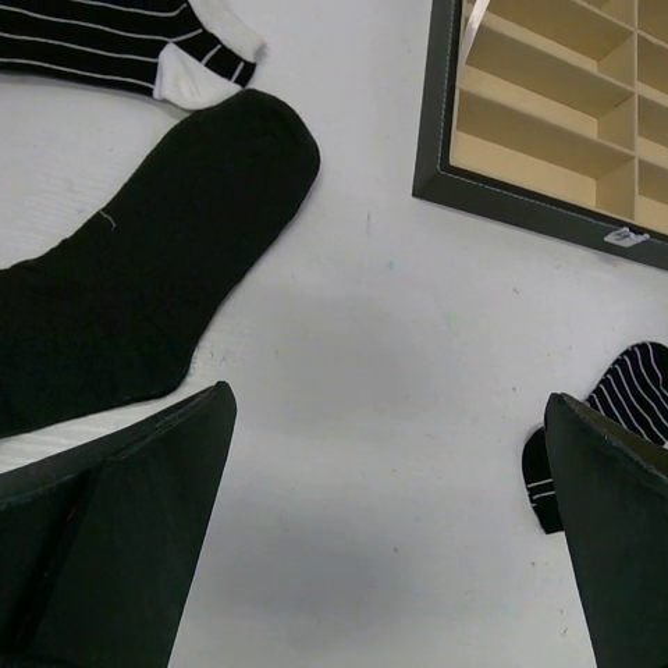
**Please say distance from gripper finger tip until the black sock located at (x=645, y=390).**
36.1cm

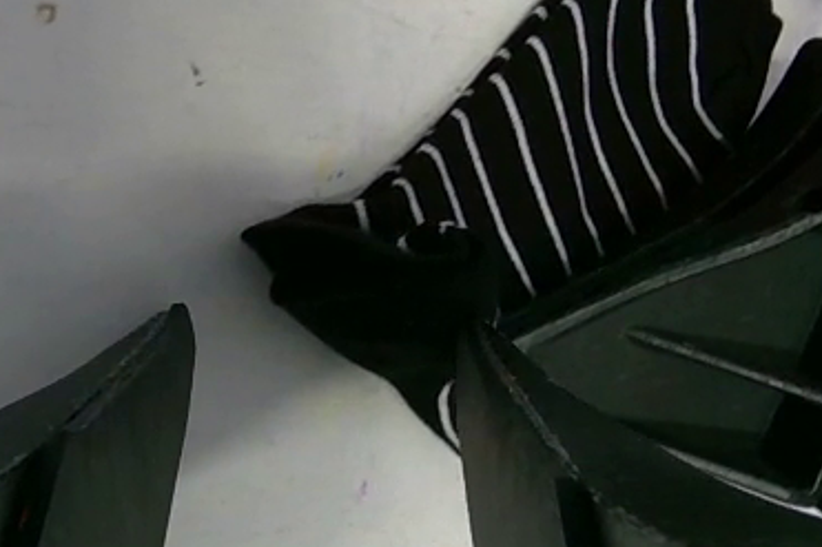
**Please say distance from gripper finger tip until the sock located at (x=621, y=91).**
9.8cm

